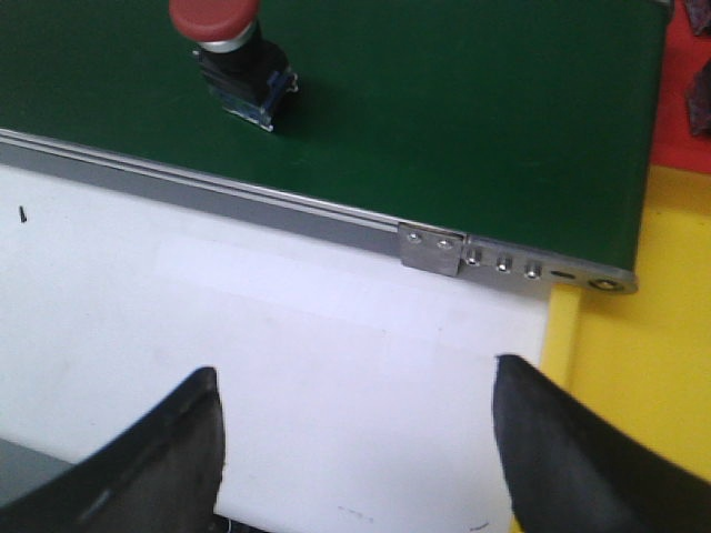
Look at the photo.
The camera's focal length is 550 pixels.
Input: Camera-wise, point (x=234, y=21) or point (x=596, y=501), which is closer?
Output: point (x=596, y=501)
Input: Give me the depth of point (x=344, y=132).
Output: 28.7 cm
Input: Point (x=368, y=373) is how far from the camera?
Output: 31.6 cm
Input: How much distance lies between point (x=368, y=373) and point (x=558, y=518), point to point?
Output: 23.5 cm
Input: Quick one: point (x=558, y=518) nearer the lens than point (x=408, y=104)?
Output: yes
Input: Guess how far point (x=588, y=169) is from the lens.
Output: 26.5 cm
